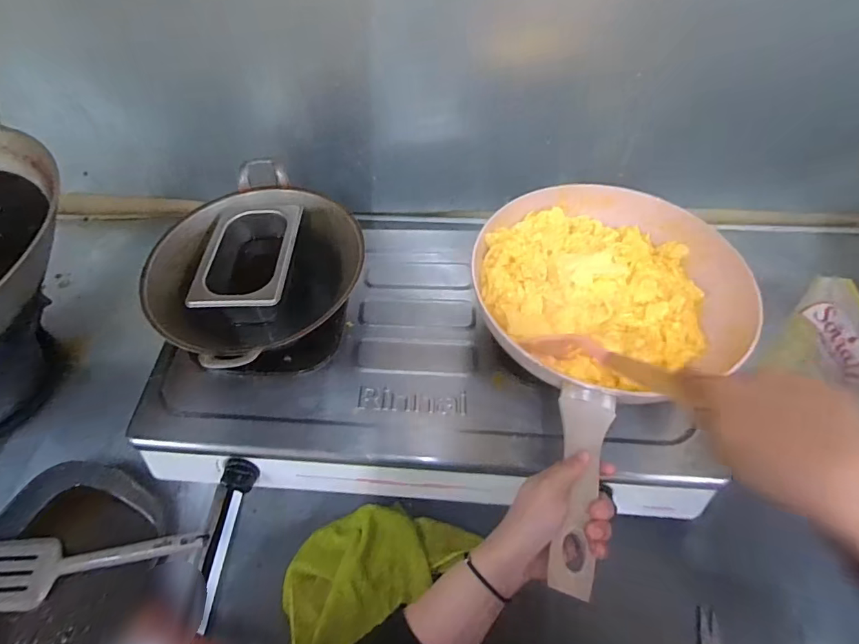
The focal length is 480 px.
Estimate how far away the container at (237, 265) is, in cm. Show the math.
Endpoints: (277, 206), (238, 324)
Physical span: about 16.3 cm
Apparent span = sqrt((277 - 238)^2 + (324 - 206)^2) = 124 px
Distance = focal length * physical span / apparent span = 480 * 16.3 / 124 = 63.1 cm
